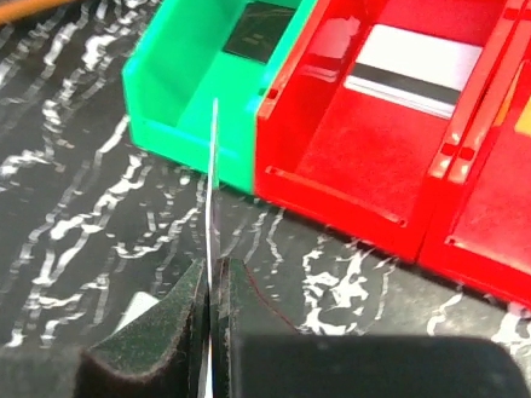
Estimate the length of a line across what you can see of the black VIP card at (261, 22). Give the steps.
Physical span ≈ 5.4 cm
Endpoints: (244, 56), (272, 4)
Apparent span = √((272 - 244)² + (56 - 4)²) = 59 px
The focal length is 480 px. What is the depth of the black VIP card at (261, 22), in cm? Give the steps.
Depth = focal length · physical span / apparent span = 480 · 5.4 / 59 = 43.9 cm
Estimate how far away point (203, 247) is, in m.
0.38
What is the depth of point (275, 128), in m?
0.32
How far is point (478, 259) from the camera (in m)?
0.27
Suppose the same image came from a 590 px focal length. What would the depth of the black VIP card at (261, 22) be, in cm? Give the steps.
Depth = focal length · physical span / apparent span = 590 · 5.4 / 59 = 54.0 cm
